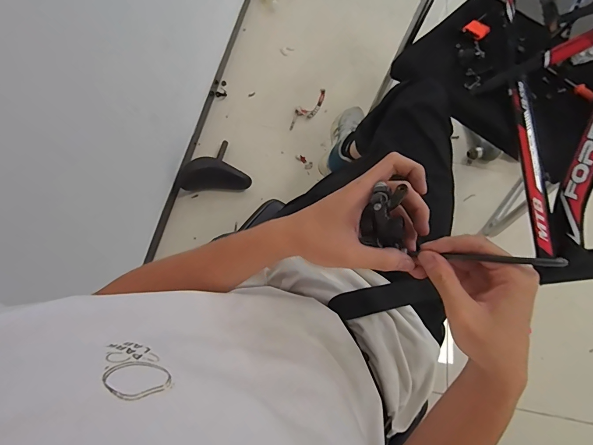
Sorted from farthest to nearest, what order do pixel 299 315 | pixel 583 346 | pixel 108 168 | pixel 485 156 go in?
1. pixel 485 156
2. pixel 583 346
3. pixel 108 168
4. pixel 299 315

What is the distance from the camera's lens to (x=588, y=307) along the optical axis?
1102 mm

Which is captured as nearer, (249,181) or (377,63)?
(249,181)

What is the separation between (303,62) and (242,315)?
4.430 ft

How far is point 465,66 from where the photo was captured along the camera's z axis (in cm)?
82.9

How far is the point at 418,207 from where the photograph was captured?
328 millimetres

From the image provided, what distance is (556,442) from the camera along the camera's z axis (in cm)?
89.8

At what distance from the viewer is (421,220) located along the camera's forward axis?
328 mm

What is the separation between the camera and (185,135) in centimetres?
114.3

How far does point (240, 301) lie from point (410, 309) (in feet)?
0.742

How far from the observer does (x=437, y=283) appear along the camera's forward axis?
0.297m

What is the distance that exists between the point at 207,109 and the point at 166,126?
0.279 m

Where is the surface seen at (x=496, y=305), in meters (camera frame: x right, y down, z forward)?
(0.160, 0.066, 0.277)

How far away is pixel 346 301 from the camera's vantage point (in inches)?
15.62

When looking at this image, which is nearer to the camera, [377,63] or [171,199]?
[171,199]

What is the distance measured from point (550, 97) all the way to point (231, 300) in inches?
35.84

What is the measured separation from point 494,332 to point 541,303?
1.016 metres

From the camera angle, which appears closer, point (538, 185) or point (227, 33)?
point (538, 185)

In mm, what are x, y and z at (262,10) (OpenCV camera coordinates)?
(-150, -950, 1552)

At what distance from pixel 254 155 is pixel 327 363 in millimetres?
996

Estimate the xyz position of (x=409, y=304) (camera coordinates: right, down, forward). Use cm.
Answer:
(14.7, 10.6, 45.0)

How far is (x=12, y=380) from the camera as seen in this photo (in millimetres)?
194

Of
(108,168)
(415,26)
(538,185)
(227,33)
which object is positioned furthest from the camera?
(227,33)
